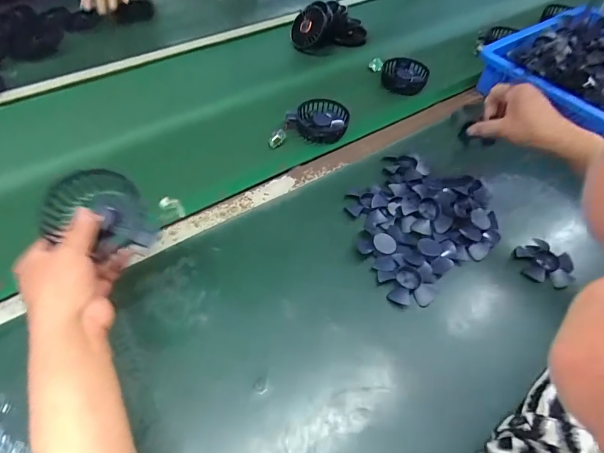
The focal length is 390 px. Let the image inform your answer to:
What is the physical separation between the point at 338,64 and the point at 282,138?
32.8 centimetres

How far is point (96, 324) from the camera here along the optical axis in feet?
0.987

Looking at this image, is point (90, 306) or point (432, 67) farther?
point (432, 67)

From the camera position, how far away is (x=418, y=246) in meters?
0.513

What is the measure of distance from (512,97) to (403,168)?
165 millimetres

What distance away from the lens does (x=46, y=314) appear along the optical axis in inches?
10.83

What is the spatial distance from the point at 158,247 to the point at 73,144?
1.563 feet

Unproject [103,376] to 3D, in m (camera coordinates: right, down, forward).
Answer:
(-0.148, 0.112, 0.282)

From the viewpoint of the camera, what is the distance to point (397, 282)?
0.479m

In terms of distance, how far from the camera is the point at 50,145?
2.498 ft

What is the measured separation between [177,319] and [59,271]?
16.2cm

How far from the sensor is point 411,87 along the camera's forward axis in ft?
2.472

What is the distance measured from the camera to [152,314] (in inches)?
17.10

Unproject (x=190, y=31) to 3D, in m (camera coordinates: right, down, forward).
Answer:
(-0.285, -0.497, 0.978)

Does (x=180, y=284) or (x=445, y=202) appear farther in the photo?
(x=445, y=202)

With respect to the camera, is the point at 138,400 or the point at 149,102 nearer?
the point at 138,400

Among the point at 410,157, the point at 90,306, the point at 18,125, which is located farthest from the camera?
the point at 18,125

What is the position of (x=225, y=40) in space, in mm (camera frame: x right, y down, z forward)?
(-166, -404, 834)

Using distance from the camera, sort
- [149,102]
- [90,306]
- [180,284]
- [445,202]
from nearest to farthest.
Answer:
[90,306] < [180,284] < [445,202] < [149,102]

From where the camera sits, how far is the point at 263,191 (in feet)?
1.847

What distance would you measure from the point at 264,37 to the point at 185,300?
0.617 m

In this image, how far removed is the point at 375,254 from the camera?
19.82 inches

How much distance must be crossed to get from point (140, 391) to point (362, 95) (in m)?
0.693
